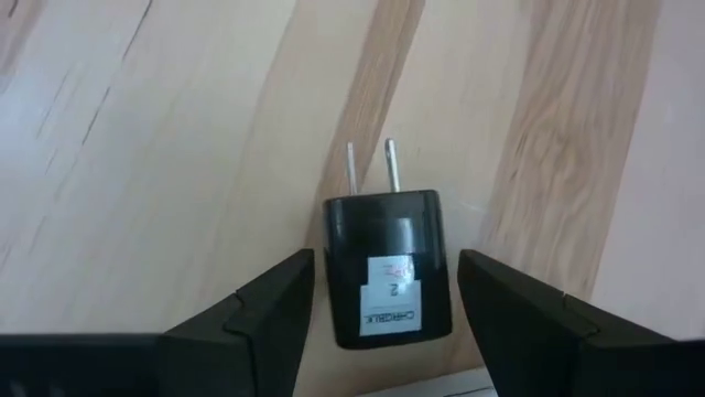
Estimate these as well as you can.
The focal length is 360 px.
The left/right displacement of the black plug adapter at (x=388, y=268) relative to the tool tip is 2 mm to the left.
